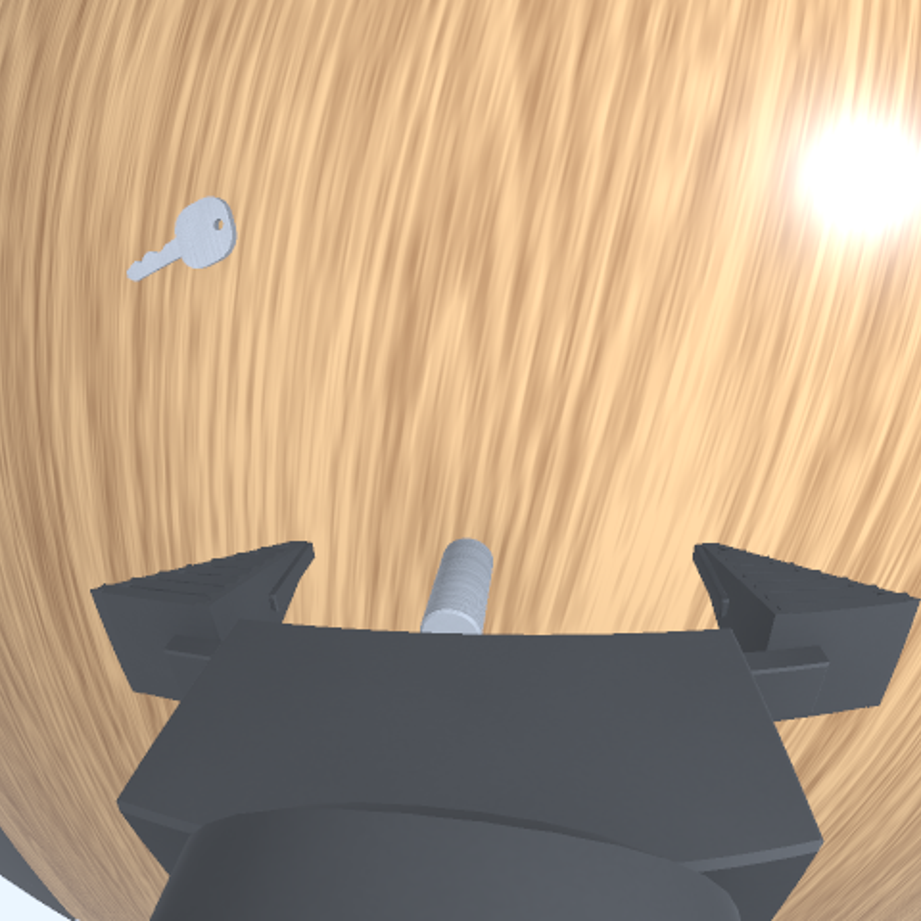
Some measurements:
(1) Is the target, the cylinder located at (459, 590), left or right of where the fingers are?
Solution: left
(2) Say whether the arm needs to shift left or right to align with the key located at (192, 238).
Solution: left
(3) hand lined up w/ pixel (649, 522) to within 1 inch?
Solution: no
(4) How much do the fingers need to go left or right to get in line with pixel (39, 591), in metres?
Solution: 0.256 metres left
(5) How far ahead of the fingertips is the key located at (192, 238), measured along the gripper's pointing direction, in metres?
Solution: 0.051 metres
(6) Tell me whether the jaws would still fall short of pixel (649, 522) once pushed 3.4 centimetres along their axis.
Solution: yes
